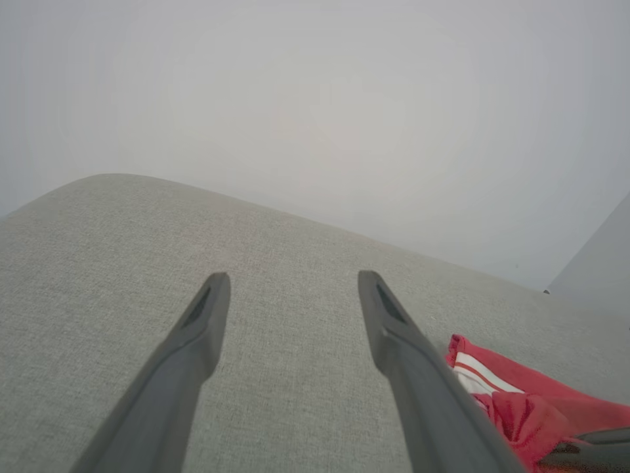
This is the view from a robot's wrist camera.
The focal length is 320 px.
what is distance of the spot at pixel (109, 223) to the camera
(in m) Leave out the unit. 0.337
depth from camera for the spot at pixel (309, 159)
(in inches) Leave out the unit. 26.1
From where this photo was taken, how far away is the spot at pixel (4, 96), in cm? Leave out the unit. 63.5
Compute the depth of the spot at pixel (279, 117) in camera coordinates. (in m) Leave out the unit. 0.629
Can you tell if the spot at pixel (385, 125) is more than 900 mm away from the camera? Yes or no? no
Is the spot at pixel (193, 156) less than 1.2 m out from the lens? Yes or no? yes
